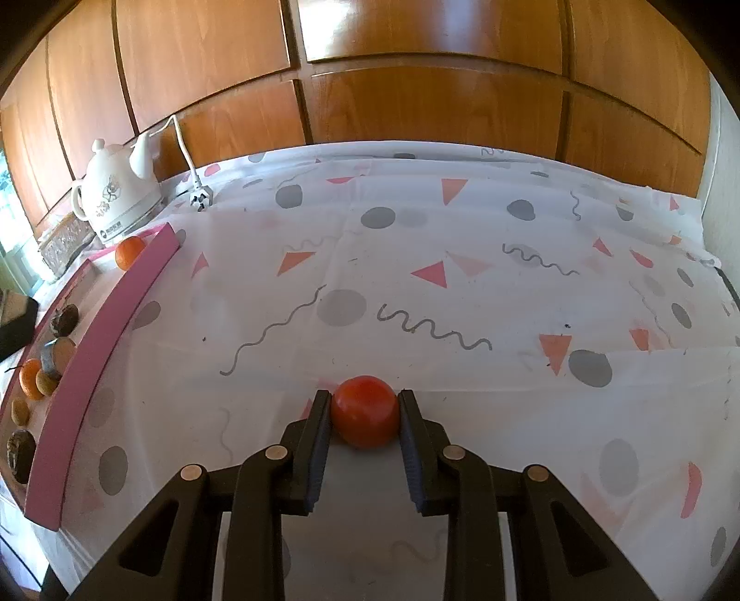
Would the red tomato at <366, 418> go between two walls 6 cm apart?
yes

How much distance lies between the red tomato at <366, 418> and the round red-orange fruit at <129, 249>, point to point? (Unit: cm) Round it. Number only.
29

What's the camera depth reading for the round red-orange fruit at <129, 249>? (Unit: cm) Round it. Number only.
22

